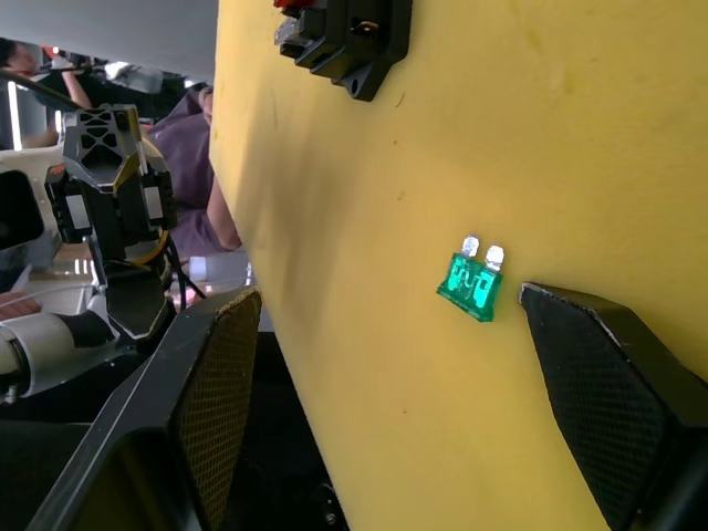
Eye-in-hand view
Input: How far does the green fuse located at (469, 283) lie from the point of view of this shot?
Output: Close to 11.5 cm.
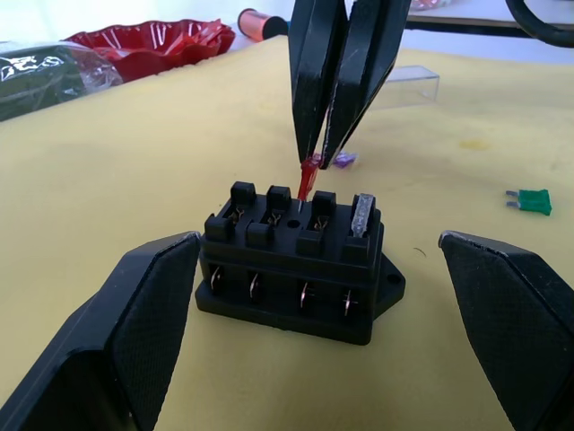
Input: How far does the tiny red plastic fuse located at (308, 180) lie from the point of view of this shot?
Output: Close to 13.7 cm.
